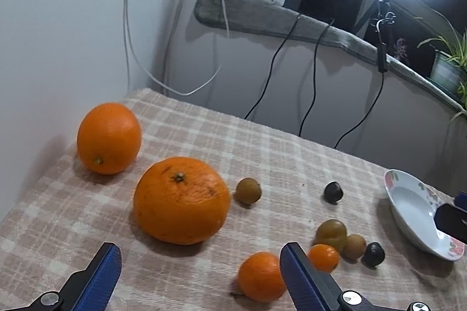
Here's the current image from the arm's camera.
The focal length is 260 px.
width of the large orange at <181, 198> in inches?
2.7 inches

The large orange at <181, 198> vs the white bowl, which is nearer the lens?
The large orange

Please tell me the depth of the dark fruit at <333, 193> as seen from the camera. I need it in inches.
10.8 inches

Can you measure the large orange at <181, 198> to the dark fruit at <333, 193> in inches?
7.7 inches

